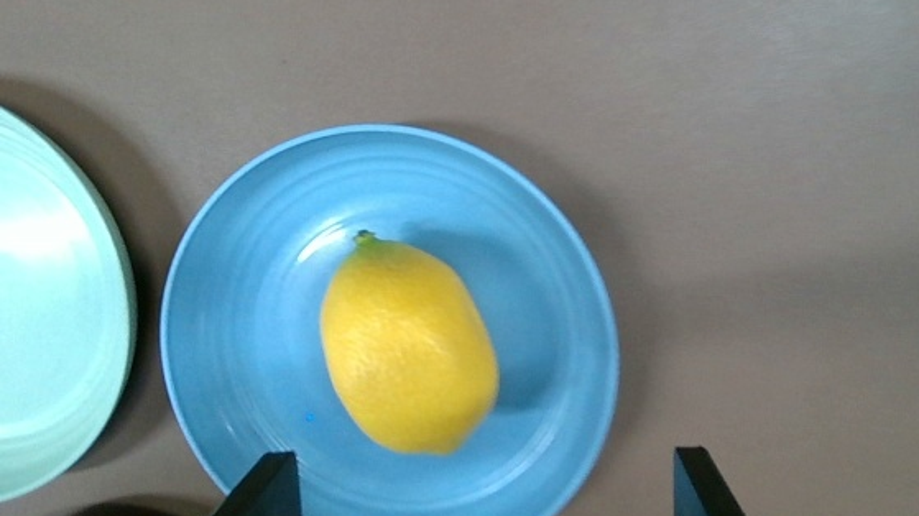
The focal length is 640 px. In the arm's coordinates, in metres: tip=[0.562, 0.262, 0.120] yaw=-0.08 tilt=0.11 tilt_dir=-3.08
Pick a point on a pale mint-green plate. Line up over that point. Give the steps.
Pale mint-green plate: pixel (68, 293)
Going straight down, the gripper lands at: (531, 330)
Offset right in the image: about -0.218 m
Offset up in the image: about 0.014 m
Image right, in the arm's axes = (cos(yaw), sin(yaw)) = (cos(-0.08), sin(-0.08)) = (0.997, -0.080)
Image up, in the arm's axes = (-sin(yaw), cos(yaw)) = (0.080, 0.997)
Move = offset right * image right + offset up * image up = -0.218 * (0.997, -0.080) + 0.014 * (0.080, 0.997) = (-0.216, 0.031) m
New position = tip + move = (0.562, 0.262) + (-0.216, 0.031) = (0.346, 0.293) m
Length of the move = sqrt((-0.216)^2 + 0.031^2) = 0.218 m
Lined up to begin with (within 0.02 m)? 0.218 >= 0.02, so no
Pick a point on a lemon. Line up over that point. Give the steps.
Lemon: pixel (411, 362)
Going straight down, the gripper lands at: (531, 330)
Offset right in the image: about -0.037 m
Offset up in the image: about 0.003 m
Image right, in the arm's axes = (cos(yaw), sin(yaw)) = (cos(-0.08), sin(-0.08)) = (0.997, -0.080)
Image up, in the arm's axes = (-sin(yaw), cos(yaw)) = (0.080, 0.997)
Move = offset right * image right + offset up * image up = -0.037 * (0.997, -0.080) + 0.003 * (0.080, 0.997) = (-0.037, 0.006) m
New position = tip + move = (0.562, 0.262) + (-0.037, 0.006) = (0.525, 0.268) m
Length of the move = sqrt((-0.037)^2 + 0.006^2) = 0.037 m
Lined up to begin with (within 0.02 m)? 0.037 >= 0.02, so no
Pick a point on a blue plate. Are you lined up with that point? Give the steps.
Blue plate: pixel (260, 252)
Going straight down, the gripper lands at: (531, 330)
Offset right in the image: about -0.119 m
Offset up in the image: about 0.035 m
Image right, in the arm's axes = (cos(yaw), sin(yaw)) = (cos(-0.08), sin(-0.08)) = (0.997, -0.080)
Image up, in the arm's axes = (-sin(yaw), cos(yaw)) = (0.080, 0.997)
Move = offset right * image right + offset up * image up = -0.119 * (0.997, -0.080) + 0.035 * (0.080, 0.997) = (-0.116, 0.044) m
New position = tip + move = (0.562, 0.262) + (-0.116, 0.044) = (0.446, 0.306) m
Length of the move = sqrt((-0.116)^2 + 0.044^2) = 0.124 m
Lined up (within 0.02 m)? 0.124 >= 0.02, so no
